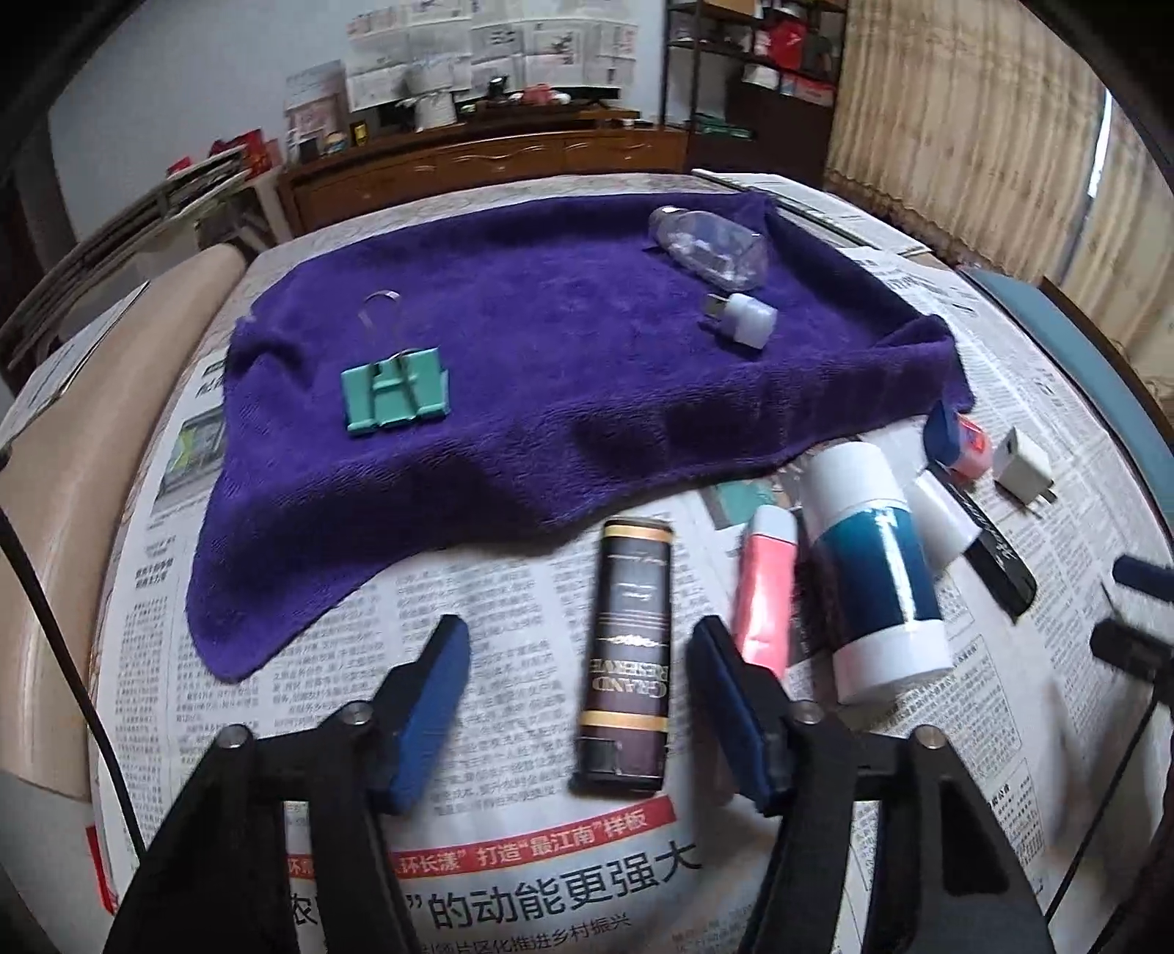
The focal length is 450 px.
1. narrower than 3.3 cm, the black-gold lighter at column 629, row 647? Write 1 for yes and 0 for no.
1
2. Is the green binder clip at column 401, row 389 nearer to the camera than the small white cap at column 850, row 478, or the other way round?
the small white cap
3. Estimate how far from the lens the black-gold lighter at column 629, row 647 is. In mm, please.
114 mm
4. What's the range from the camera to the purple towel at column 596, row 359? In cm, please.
19.1 cm
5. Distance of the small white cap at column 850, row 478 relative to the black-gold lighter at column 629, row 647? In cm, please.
8.2 cm
